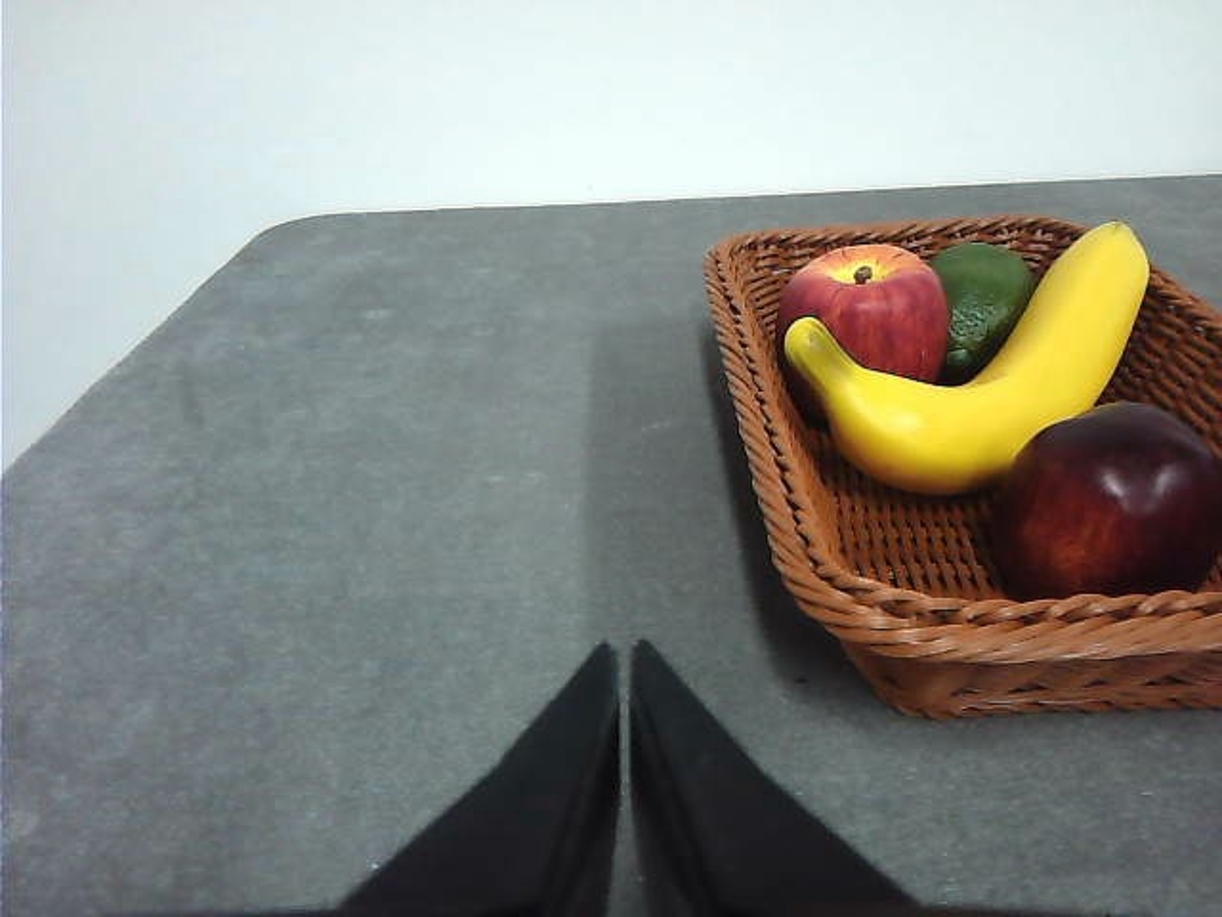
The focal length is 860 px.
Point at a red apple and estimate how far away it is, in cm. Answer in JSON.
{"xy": [875, 295], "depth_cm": 33.5}
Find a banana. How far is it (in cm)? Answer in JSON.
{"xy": [923, 438], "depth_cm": 29.6}
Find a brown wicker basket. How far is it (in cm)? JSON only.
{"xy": [884, 564], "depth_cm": 30.0}
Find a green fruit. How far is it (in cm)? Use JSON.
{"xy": [986, 277], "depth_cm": 38.0}
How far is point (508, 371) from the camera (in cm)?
45.2
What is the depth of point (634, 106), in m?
0.654
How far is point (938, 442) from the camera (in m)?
0.296
